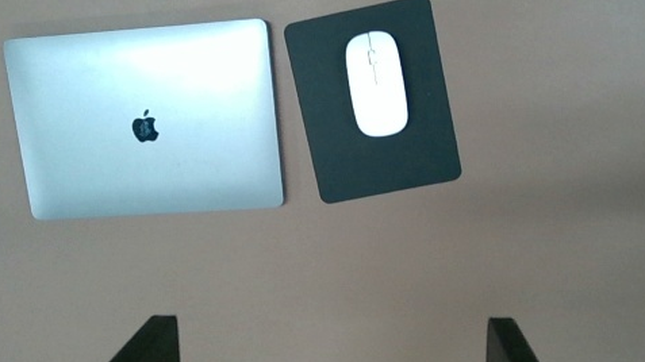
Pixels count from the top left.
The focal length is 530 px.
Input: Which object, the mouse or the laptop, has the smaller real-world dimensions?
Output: the mouse
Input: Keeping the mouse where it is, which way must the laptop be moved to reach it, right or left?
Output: right
